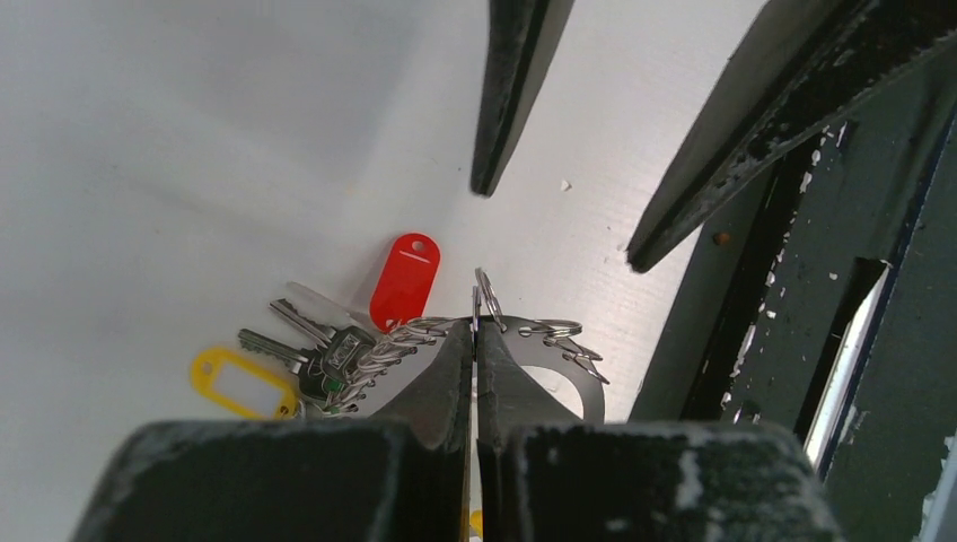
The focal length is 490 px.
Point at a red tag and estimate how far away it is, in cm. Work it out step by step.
Pixel: (396, 305)
Endpoints: (381, 275), (429, 292)
Span in pixels = sqrt((429 - 381)**2 + (292 - 275)**2) = 51 px
Physical span ~ 2.3 cm
Distance = focal length * physical span / span in pixels = 490 * 2.3 / 51 = 22.1 cm
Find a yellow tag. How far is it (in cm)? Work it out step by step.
Pixel: (234, 383)
Endpoints: (193, 361), (294, 412)
Span in pixels = sqrt((294 - 193)**2 + (412 - 361)**2) = 113 px
Physical span ~ 4.9 cm
Distance = focal length * physical span / span in pixels = 490 * 4.9 / 113 = 21.2 cm
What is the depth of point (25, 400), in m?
0.205
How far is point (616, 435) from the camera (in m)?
0.033
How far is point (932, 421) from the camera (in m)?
0.241
